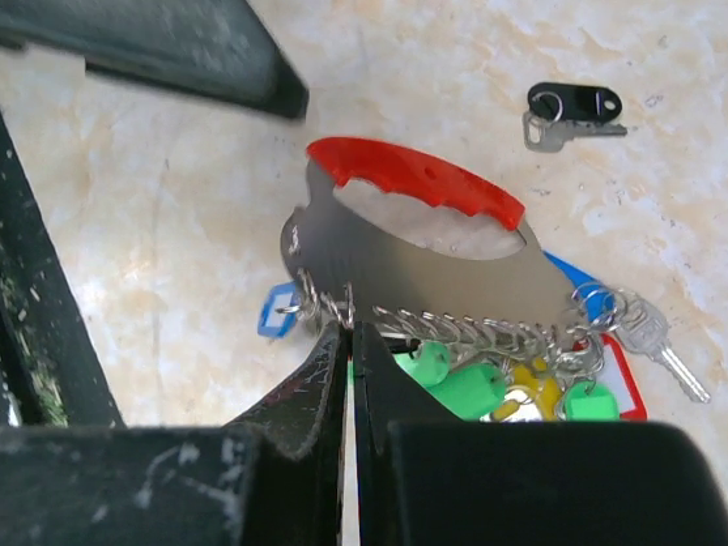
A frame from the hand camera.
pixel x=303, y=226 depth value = 6.5 inches
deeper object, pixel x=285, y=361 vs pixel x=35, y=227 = pixel x=35, y=227
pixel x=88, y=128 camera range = 10.9 inches
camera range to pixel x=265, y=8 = 11.4 inches
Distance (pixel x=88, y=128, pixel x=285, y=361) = 6.7 inches
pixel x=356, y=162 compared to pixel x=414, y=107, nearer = pixel x=356, y=162
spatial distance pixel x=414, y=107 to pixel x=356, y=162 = 3.7 inches
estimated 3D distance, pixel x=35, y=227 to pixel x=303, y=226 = 7.8 inches
